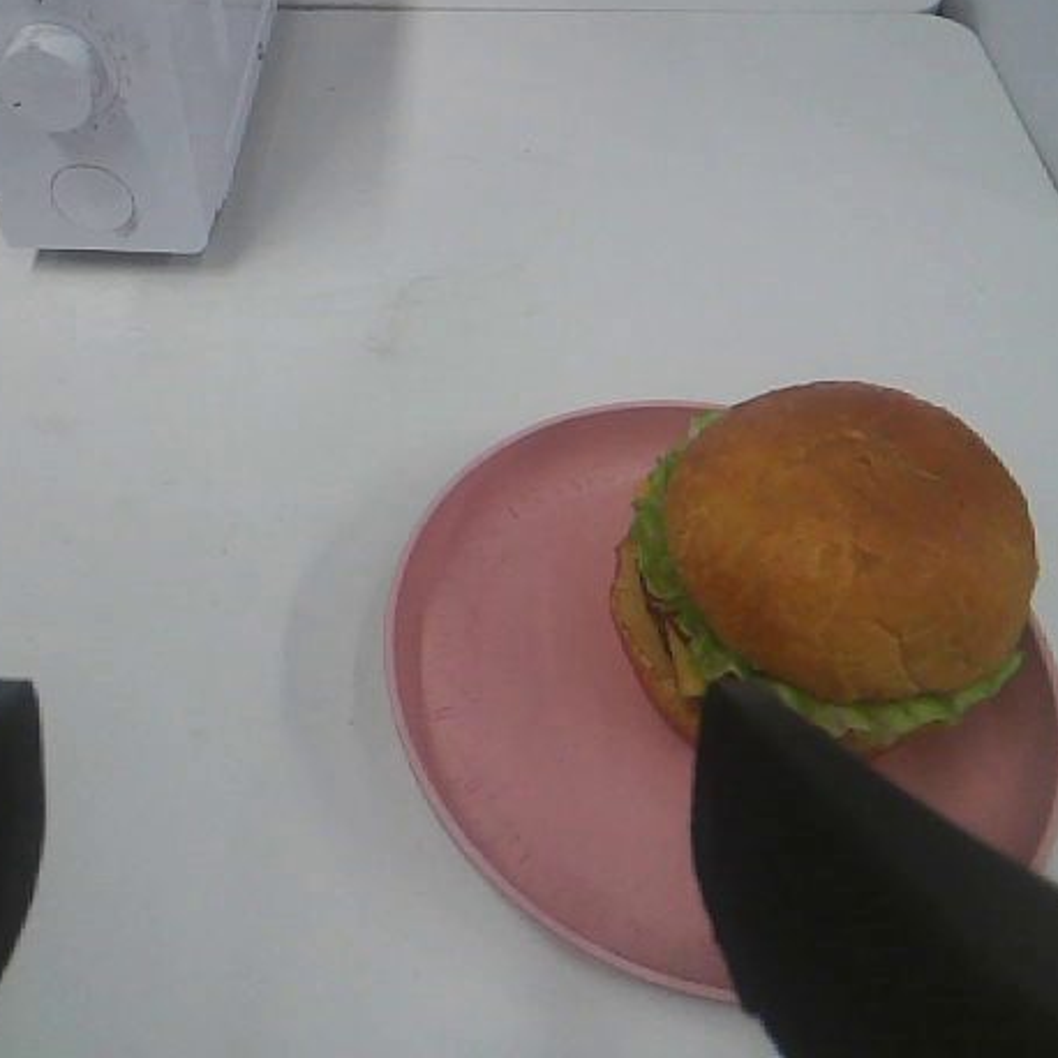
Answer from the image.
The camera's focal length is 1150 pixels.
Euclidean the pink plate at (548, 768)–the burger at (825, 548): 0.11 metres
the burger at (825, 548) or the flush round button at (91, 197) in front: The burger
width across the flush round button at (91, 197): 0.04 metres
